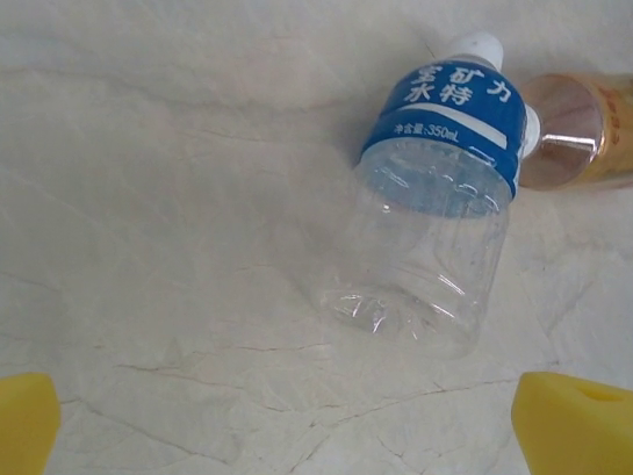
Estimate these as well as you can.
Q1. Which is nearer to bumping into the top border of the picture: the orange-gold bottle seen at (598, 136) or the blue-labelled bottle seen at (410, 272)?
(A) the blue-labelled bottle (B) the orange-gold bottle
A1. B

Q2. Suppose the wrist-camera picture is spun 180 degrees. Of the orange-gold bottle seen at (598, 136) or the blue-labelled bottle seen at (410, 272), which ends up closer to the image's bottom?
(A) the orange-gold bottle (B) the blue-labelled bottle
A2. A

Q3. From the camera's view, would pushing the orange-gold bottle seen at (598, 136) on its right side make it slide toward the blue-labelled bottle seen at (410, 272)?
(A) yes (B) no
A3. A

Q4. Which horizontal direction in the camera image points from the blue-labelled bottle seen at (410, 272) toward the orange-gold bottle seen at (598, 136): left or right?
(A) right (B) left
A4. A

